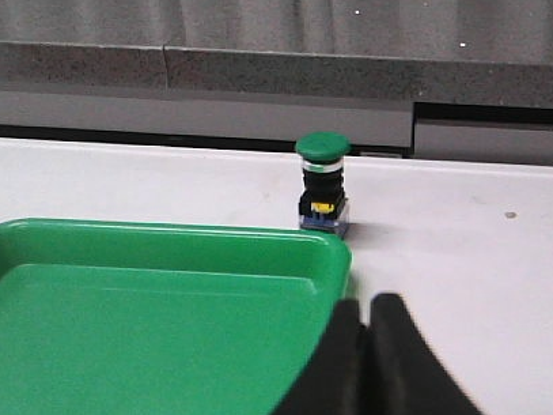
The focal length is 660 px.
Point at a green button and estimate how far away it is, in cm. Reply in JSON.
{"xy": [322, 146], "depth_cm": 45.4}
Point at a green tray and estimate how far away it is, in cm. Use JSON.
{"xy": [112, 357], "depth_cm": 37.5}
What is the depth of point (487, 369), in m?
0.36
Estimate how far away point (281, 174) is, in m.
0.58
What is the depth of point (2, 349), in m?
0.38
